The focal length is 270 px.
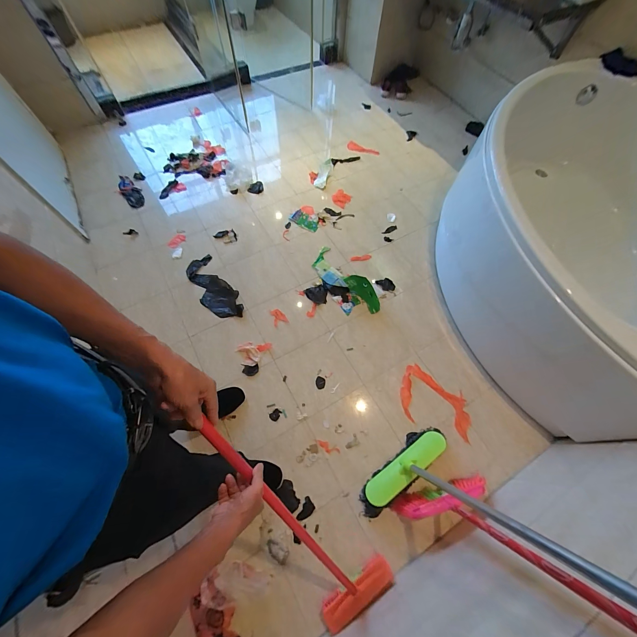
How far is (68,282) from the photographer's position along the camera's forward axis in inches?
12.64

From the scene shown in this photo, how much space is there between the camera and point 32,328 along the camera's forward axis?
0.24m

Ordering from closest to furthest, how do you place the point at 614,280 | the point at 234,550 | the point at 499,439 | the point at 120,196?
1. the point at 234,550
2. the point at 499,439
3. the point at 614,280
4. the point at 120,196

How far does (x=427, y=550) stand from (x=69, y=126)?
249.8 cm

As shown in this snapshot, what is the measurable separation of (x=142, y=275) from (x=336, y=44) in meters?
1.70

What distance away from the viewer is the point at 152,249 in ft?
4.59

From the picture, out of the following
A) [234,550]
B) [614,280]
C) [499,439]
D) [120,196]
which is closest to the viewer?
[234,550]

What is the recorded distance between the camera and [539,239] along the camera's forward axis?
1325 mm

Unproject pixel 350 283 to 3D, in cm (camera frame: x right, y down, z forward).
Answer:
(15.0, -16.8, 130.5)

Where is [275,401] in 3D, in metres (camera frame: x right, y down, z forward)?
(-0.181, 0.350, 1.156)

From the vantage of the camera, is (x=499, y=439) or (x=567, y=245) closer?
(x=499, y=439)

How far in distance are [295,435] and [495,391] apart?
839mm

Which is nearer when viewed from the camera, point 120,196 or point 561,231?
point 561,231

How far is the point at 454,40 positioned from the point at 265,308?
5.020 feet

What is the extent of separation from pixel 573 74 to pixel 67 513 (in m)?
1.75

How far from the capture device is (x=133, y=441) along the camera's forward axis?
35.2cm

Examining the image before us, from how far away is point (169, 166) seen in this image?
5.176 ft

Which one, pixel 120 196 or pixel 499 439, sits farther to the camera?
pixel 120 196

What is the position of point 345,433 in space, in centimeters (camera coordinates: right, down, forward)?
(10.8, 46.5, 110.4)

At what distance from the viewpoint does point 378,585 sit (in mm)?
872

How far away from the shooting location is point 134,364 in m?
0.37

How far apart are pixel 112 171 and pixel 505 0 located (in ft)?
6.22

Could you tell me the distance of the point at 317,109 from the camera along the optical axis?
68.71 inches
